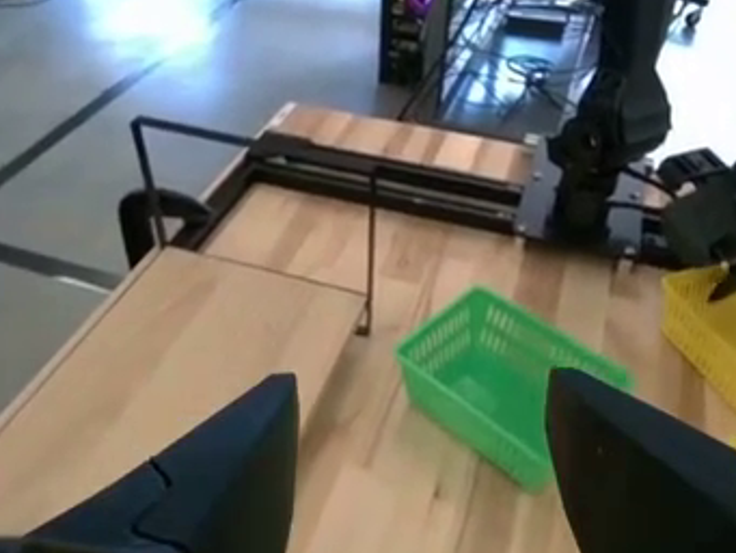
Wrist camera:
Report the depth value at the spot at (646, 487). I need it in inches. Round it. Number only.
3

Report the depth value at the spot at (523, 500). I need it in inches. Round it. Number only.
20

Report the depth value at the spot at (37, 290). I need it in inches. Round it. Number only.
76

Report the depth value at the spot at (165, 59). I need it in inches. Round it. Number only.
122

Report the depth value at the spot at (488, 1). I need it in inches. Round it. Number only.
121

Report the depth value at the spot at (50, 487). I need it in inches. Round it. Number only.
18

